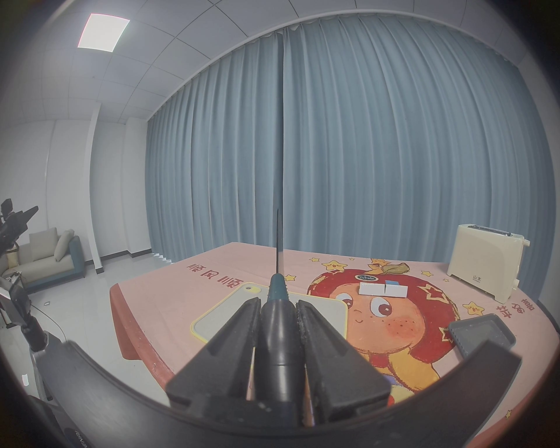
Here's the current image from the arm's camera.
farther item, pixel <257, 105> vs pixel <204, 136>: pixel <204, 136>
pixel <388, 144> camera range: 0.78 meters
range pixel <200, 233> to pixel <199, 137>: 1.13 meters
